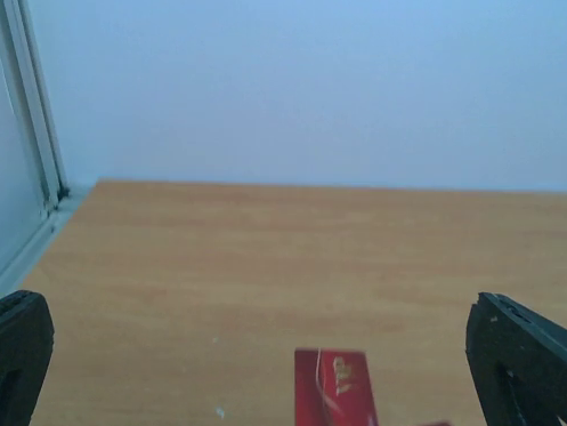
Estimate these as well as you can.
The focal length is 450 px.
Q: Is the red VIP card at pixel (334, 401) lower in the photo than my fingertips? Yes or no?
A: Yes
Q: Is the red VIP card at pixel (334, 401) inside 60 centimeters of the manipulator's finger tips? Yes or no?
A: Yes
